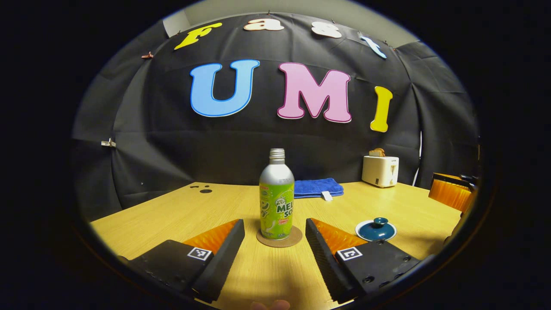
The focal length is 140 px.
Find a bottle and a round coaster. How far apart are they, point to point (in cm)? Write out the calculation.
Bottle: at (276, 199), depth ≈ 20.1 cm
Round coaster: at (280, 243), depth ≈ 20.4 cm
Gap across the image ≈ 10.4 cm
Depth gap = 20.4 − 20.1 = 0.3 cm
Total distance = √(gap across the image² + depth gap²) = √(10.4² + 0.3²) = 10.4 cm
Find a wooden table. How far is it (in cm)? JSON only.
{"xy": [172, 215], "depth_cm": 26.3}
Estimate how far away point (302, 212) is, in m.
0.349
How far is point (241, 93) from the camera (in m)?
0.476
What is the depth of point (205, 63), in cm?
44.6
